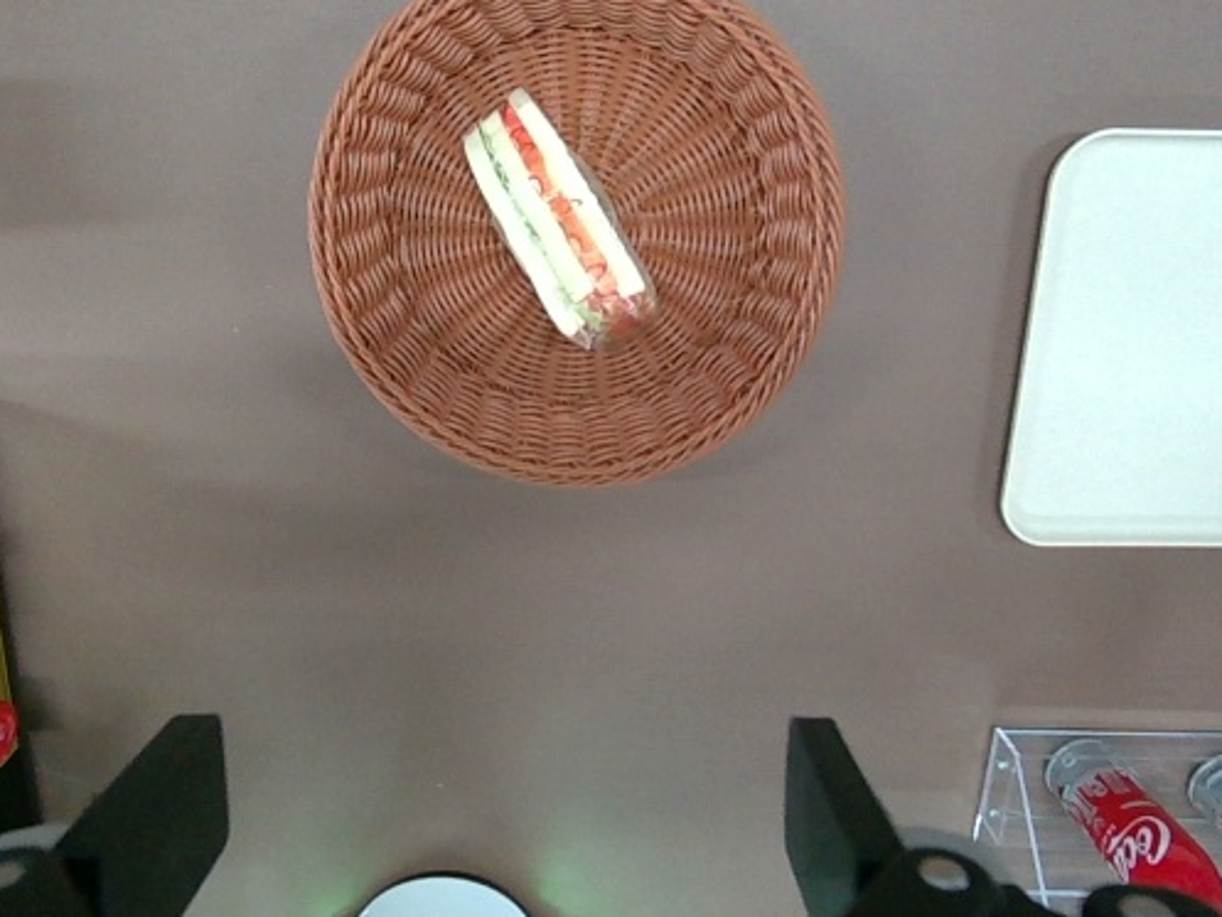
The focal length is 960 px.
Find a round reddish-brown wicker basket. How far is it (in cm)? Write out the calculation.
Location: (406, 340)
Endpoints: (308, 216), (842, 216)
Span in pixels = 842 - 308 = 534 px
Actual span: about 29.1 cm
Depth = focal length * actual span / span in pixels = 960 * 29.1 / 534 = 52.3 cm
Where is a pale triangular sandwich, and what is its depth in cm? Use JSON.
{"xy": [556, 220], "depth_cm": 48.4}
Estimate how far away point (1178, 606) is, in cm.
65.6
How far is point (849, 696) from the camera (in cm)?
67.6
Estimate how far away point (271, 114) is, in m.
0.557
